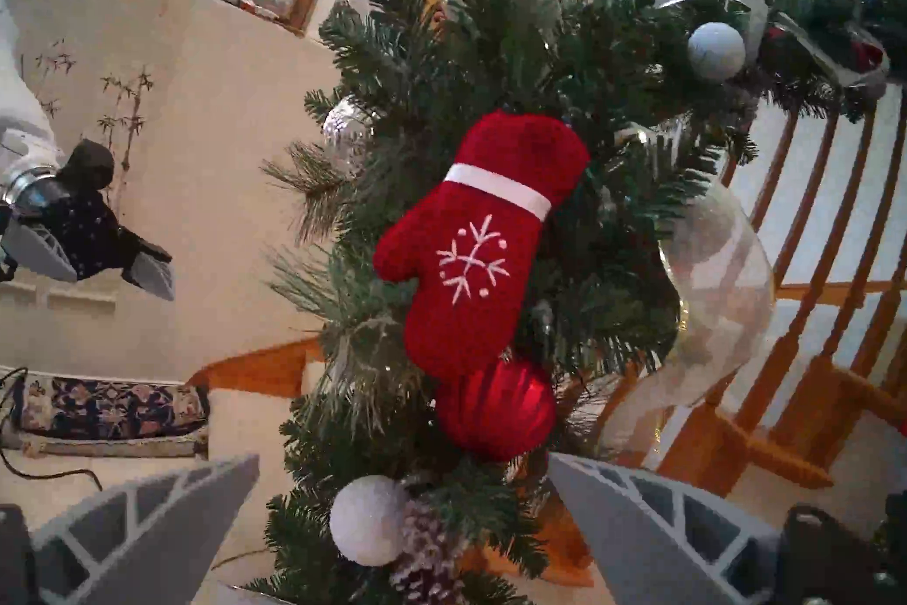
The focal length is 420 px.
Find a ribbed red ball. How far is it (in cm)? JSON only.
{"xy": [496, 409], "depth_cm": 24.7}
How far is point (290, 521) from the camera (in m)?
0.428
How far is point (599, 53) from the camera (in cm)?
21.0
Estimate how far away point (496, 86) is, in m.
0.268
